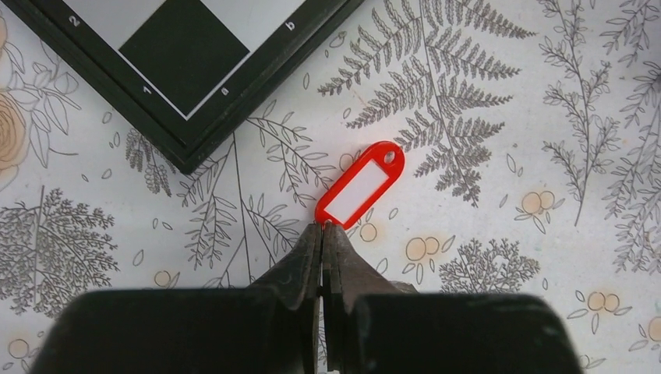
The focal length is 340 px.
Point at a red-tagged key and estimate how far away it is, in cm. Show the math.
Pixel: (370, 175)
Opposite edges: (328, 220), (398, 146)
Span in pixels = √((398 − 328)² + (220 − 146)²) = 102 px
Actual span ≈ 4.6 cm
Distance from the camera = focal length × actual span / span in pixels = 340 × 4.6 / 102 = 15.3 cm
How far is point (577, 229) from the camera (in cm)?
16.2
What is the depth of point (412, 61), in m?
0.151
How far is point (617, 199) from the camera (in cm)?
16.2
